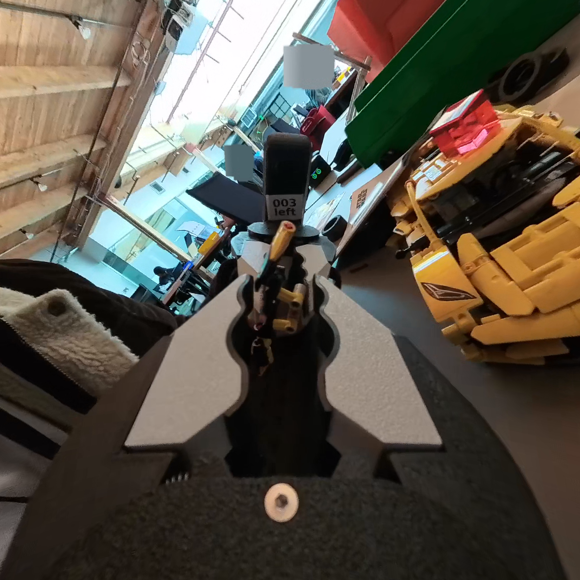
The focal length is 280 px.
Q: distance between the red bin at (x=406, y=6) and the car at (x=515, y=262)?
98.2 cm
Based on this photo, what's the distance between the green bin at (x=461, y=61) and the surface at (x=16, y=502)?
65.4 cm
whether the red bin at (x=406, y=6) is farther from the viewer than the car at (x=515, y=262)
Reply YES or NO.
YES
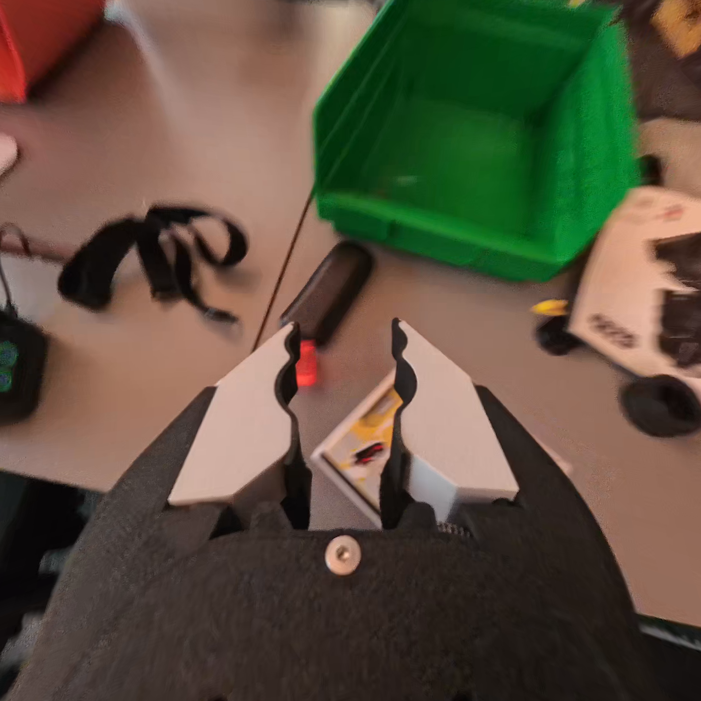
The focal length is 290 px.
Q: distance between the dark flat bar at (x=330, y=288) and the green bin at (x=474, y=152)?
25.9 cm
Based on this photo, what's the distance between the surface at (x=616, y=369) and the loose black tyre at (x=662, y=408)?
4.2 cm
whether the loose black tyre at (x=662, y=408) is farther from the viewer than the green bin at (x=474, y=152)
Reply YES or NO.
NO
